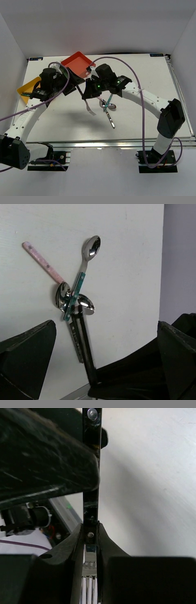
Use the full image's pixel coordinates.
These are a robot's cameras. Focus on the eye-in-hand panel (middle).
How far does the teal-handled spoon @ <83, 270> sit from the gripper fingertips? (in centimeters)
Around 30.6 cm.
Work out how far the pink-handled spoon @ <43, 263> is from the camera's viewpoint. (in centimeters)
Around 34.6 cm.
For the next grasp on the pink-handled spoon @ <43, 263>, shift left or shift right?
Left.
